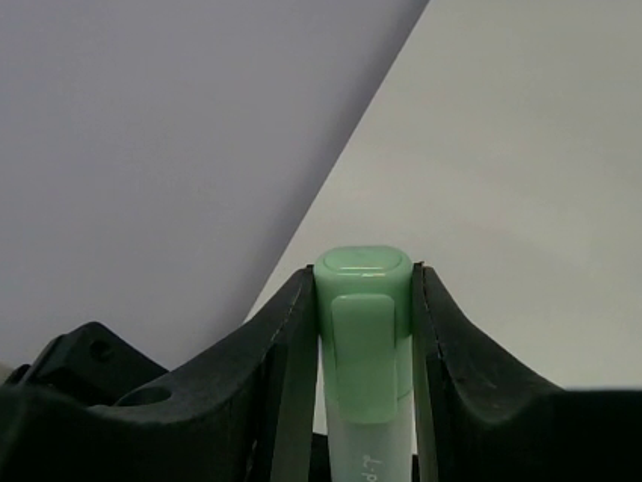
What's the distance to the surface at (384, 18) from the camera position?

24.2 inches

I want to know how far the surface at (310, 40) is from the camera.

22.8 inches

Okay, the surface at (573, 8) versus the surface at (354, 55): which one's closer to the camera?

The surface at (573, 8)

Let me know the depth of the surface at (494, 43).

21.8 inches

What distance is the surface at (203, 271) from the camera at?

24.2 inches

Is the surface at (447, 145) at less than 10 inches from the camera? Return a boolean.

False

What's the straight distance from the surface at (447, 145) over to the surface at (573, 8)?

6.6 inches

